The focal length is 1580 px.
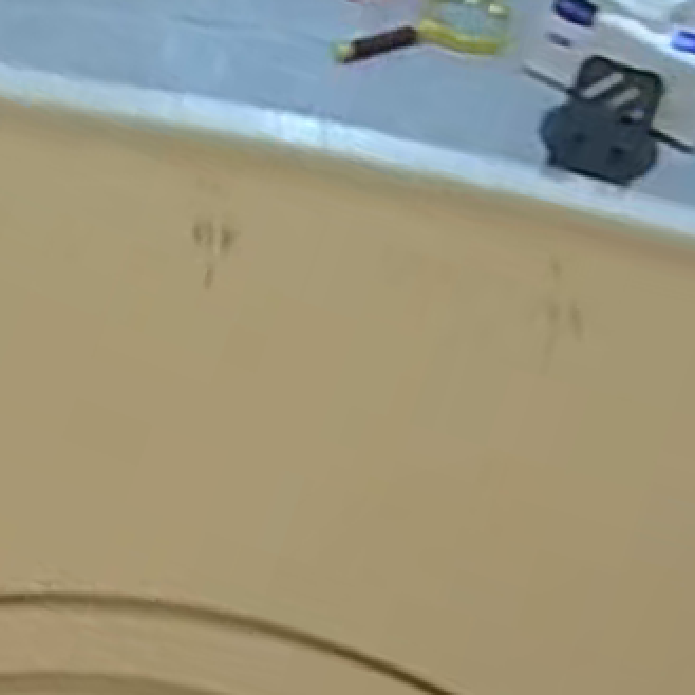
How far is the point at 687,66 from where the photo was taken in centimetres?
109.6

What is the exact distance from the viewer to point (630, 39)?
43.33 inches

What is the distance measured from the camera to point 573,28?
112.9 centimetres

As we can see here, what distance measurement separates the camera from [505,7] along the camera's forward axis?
3.989 ft

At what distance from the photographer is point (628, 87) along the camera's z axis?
1076 mm

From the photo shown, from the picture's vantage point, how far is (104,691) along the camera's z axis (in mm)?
311
